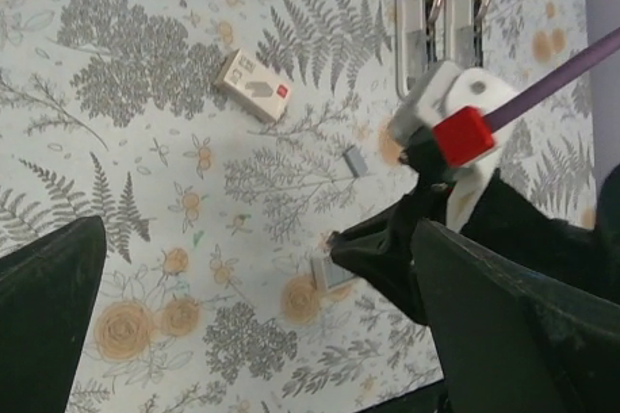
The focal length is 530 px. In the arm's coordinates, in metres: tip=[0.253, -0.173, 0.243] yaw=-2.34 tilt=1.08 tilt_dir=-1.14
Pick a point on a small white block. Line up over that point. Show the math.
Small white block: pixel (245, 80)
Going straight down, the gripper lands at: (60, 219)
Offset right in the image ≈ 0.122 m
Offset up in the image ≈ 0.103 m
Image right, in the arm's axes = (cos(yaw), sin(yaw)) = (cos(-2.34), sin(-2.34)) = (-0.696, -0.718)
Image up, in the arm's axes = (-sin(yaw), cos(yaw)) = (0.718, -0.696)
Move = offset right · image right + offset up · image up = 0.122 · (-0.696, -0.718) + 0.103 · (0.718, -0.696) = (-0.011, -0.159) m
New position = tip + move = (0.253, -0.173) + (-0.011, -0.159) = (0.242, -0.332) m
Distance to move = √((-0.011)² + (-0.159)²) = 0.159 m
Already lined up (within 0.02 m)? 0.159 ≥ 0.02, so no
